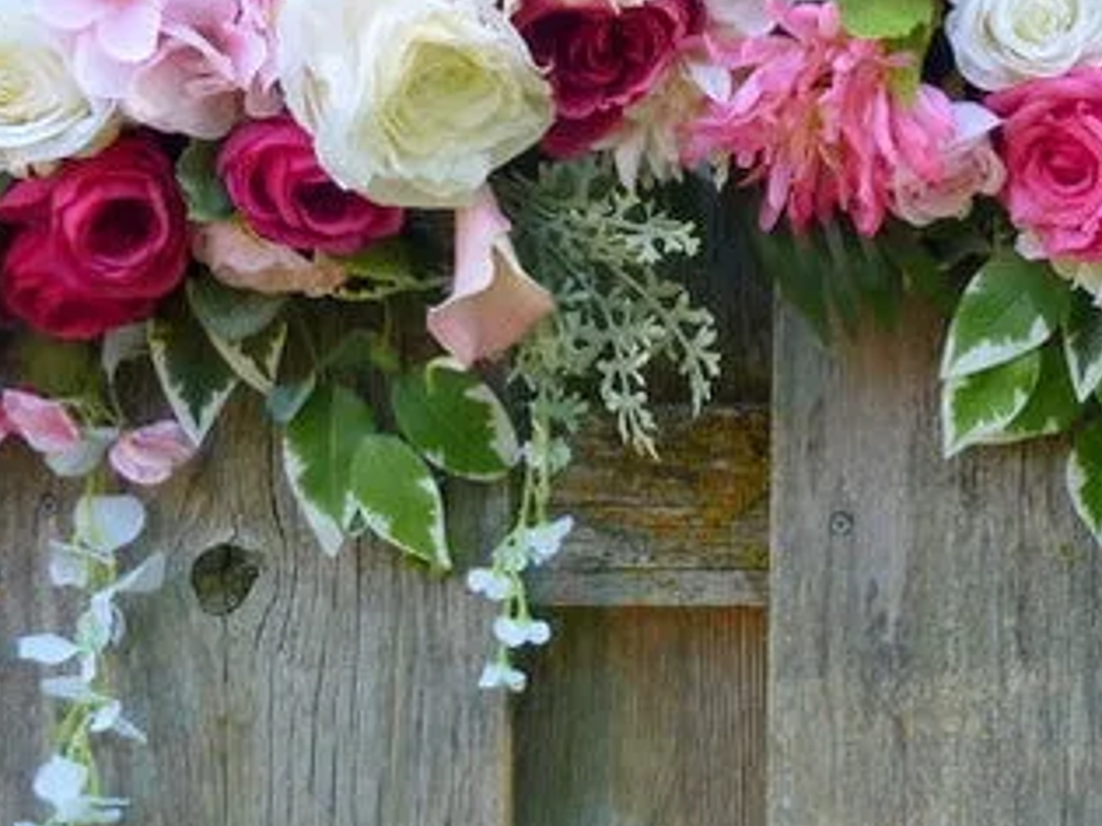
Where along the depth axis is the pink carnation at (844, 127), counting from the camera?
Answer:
77.4cm.
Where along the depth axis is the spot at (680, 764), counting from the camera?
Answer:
87.4cm.
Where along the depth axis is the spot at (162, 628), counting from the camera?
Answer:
84.3cm.
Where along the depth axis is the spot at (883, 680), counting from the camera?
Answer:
84.1cm.
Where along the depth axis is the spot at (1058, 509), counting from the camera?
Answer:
84.5cm.
